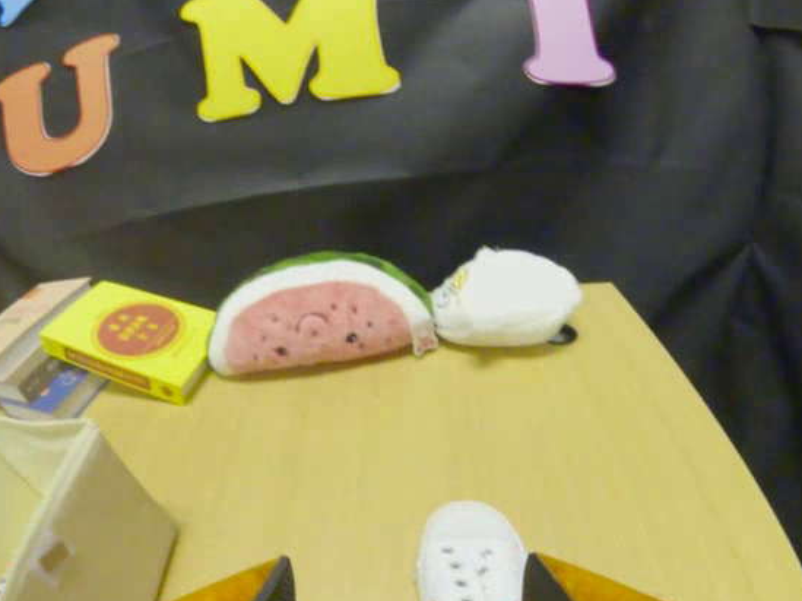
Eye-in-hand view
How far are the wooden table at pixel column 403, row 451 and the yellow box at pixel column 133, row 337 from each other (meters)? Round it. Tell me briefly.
Best guess: 0.43 meters.
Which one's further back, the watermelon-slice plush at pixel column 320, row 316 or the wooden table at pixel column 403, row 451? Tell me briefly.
The watermelon-slice plush lies farther out.
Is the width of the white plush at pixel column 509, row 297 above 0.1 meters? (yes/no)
yes
